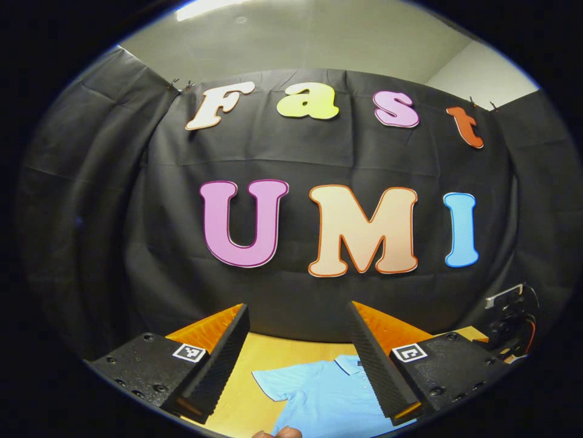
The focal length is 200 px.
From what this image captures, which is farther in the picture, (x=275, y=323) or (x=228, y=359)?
(x=275, y=323)

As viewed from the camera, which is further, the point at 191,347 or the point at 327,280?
the point at 327,280

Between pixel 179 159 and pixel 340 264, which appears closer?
pixel 340 264

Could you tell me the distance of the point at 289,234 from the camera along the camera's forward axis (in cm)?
55.7

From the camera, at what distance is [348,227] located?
1.741 ft

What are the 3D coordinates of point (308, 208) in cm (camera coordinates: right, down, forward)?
(5.0, -3.3, 55.9)

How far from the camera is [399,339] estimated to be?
0.08 meters

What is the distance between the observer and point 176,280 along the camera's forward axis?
0.60 m

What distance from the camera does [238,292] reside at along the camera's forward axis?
57.8 centimetres

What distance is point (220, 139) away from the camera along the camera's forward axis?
25.39 inches

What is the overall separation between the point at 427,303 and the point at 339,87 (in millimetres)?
993

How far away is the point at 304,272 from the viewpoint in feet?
1.77

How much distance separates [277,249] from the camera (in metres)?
0.56

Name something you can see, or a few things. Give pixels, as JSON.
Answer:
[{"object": "shirt", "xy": [325, 395]}]

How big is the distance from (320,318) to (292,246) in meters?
0.28

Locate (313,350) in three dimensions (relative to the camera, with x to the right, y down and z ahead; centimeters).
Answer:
(6.6, 48.2, 49.3)

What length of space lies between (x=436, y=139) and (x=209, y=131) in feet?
2.90

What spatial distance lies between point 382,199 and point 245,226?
1.388 ft
